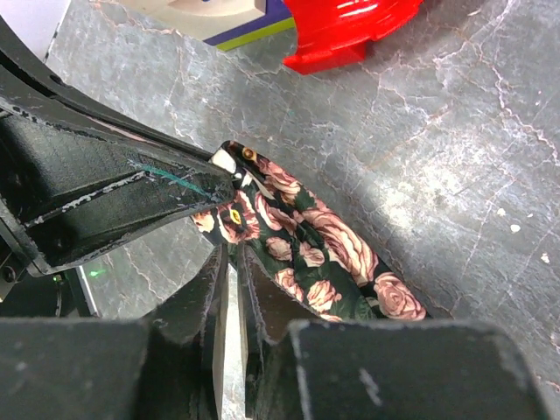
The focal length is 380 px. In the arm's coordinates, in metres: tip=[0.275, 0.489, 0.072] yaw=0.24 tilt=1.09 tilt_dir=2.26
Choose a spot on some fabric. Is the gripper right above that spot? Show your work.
Fabric: at (324, 266)
Spot straight below the gripper: (309, 247)
Gap right in the picture: about 0.029 m
Gap up in the picture: about -0.005 m
Picture right, in the arm's axes = (cos(yaw), sin(yaw)) = (cos(0.24), sin(0.24)) = (0.971, 0.238)
Picture up, in the arm's axes = (-sin(yaw), cos(yaw)) = (-0.238, 0.971)
Move = gap right * picture right + gap up * picture up = 0.029 * (0.971, 0.238) + (-0.005) * (-0.238, 0.971) = (0.029, 0.002) m
Goal = tip + move = (0.275, 0.489) + (0.029, 0.002) = (0.304, 0.491) m
Length of the move = sqrt(0.029^2 + 0.002^2) = 0.029 m
Lined up (within 0.02 m)? 0.029 >= 0.02, so no
